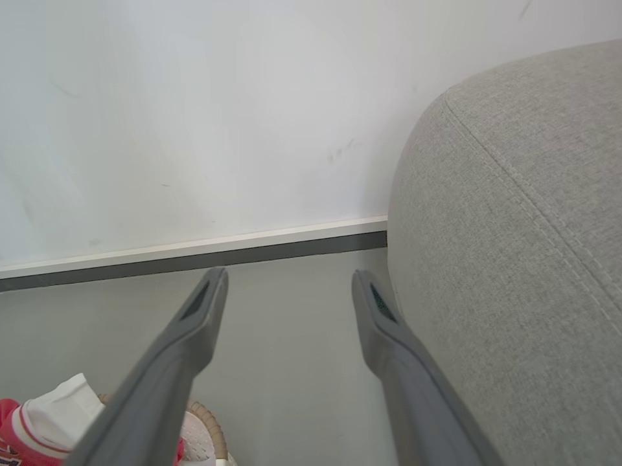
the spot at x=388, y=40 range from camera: 15.5 in.
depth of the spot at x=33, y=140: 18.1 in.
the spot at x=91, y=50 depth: 15.3 in.
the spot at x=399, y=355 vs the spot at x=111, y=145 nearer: The spot at x=399, y=355.
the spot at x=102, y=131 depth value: 17.9 in.
